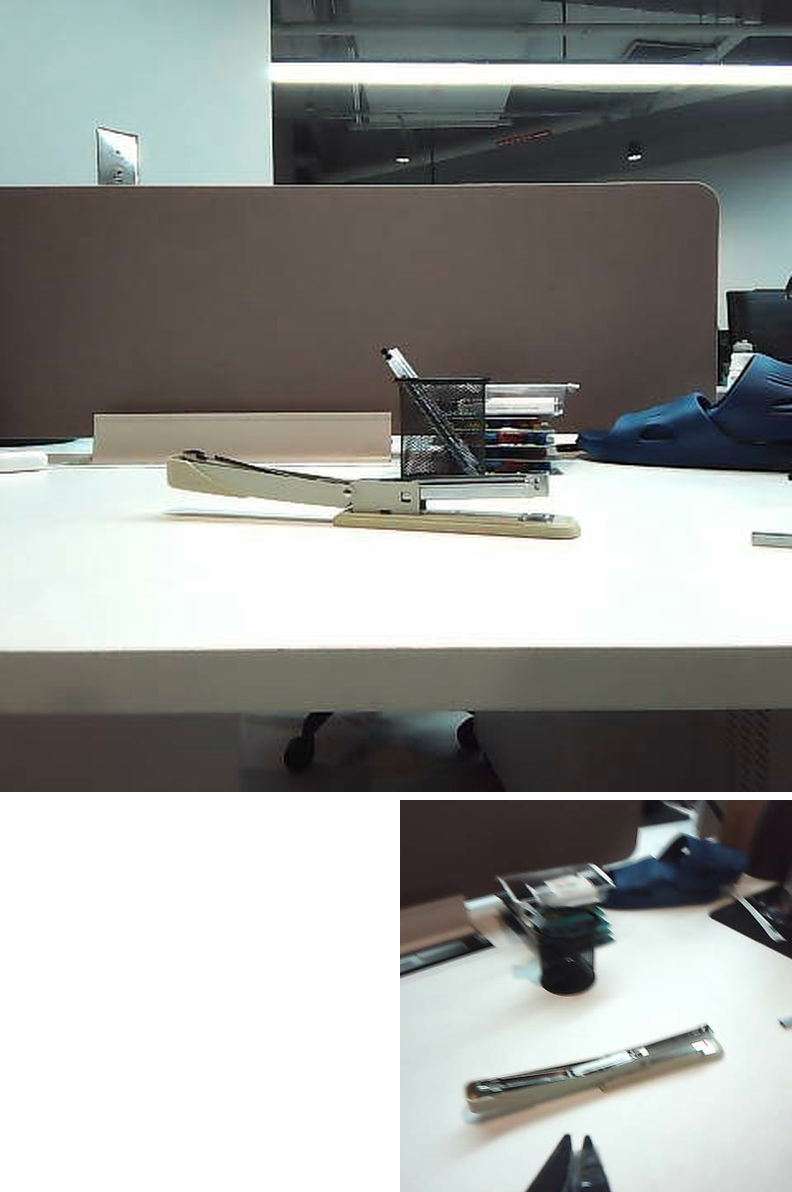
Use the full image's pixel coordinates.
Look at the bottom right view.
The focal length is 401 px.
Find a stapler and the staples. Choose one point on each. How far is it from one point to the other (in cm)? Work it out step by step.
Stapler: pixel (591, 1071), depth ≈ 42.7 cm
Staples: pixel (791, 1021), depth ≈ 54.1 cm
Gap across the image ≈ 26.5 cm
Depth gap = 54.1 − 42.7 = 11.4 cm
Total distance = √(gap across the image² + depth gap²) = √(26.5² + 11.4²) = 28.8 cm
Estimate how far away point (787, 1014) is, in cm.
55.4
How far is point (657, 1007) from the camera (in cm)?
55.4
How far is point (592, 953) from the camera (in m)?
0.570
